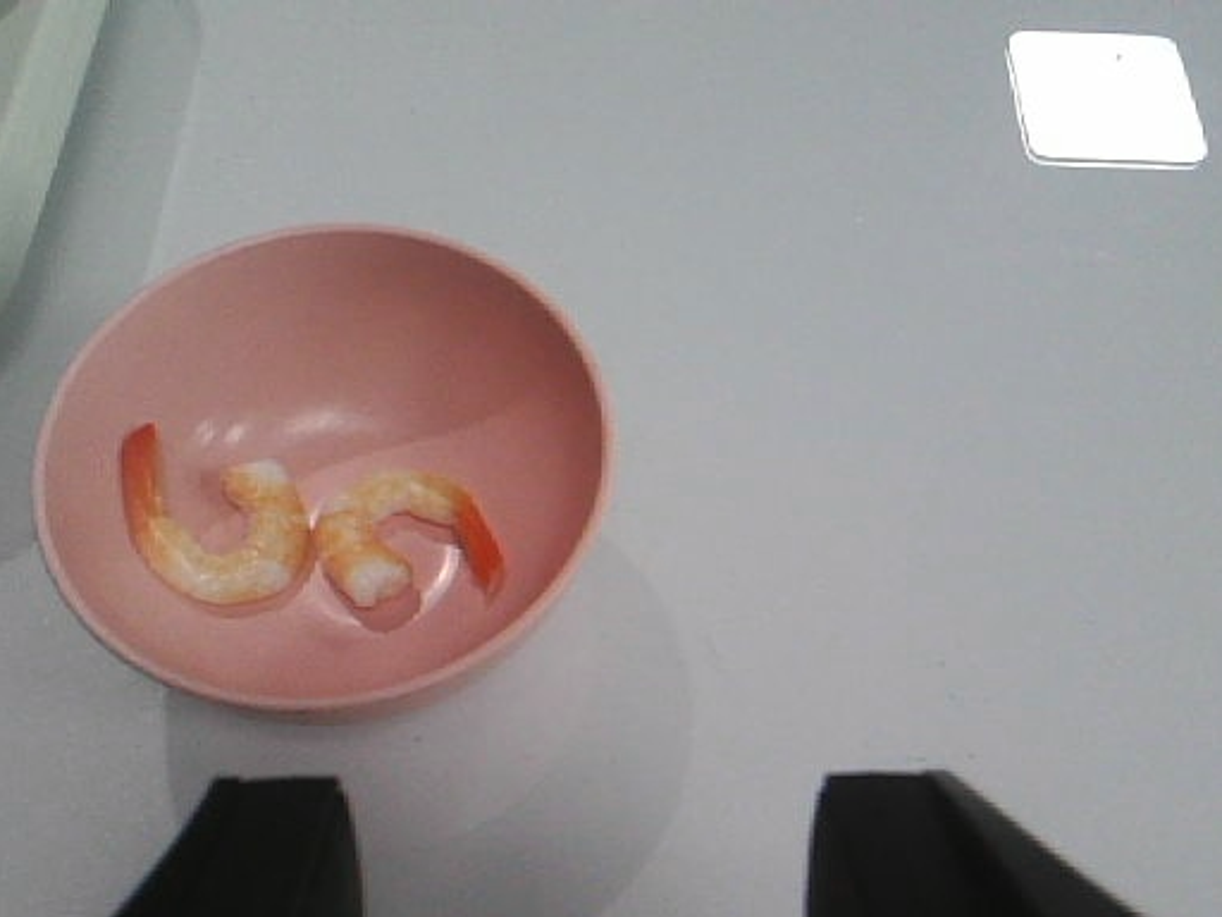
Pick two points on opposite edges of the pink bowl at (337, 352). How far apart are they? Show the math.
Physical size ≈ 13.2 cm
Edge pixels: (42, 441), (605, 497)
Apparent size = √((605 − 42)² + (497 − 441)²) = 566 px
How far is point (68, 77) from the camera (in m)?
0.358
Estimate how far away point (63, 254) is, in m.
0.380
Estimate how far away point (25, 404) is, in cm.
35.3
